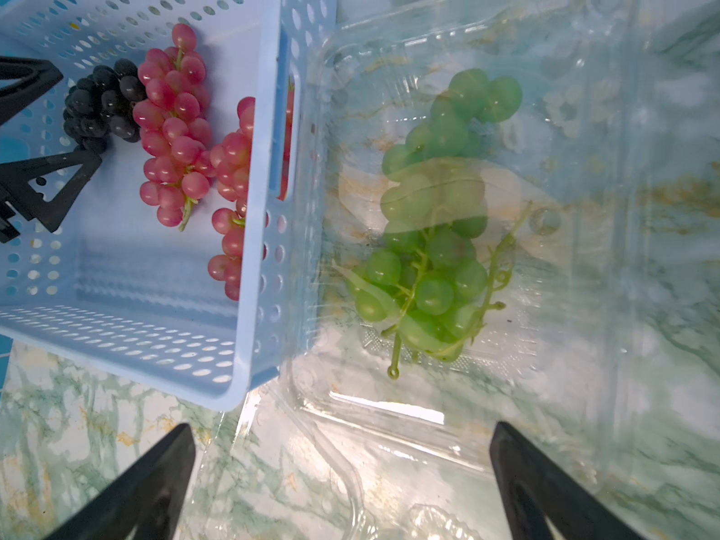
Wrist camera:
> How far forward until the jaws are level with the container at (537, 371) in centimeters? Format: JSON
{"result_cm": 5.3}
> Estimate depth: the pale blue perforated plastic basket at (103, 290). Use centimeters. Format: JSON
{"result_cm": 30.5}
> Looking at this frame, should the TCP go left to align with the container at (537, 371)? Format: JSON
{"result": false}
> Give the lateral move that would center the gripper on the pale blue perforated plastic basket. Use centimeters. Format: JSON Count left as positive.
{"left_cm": 23.4}
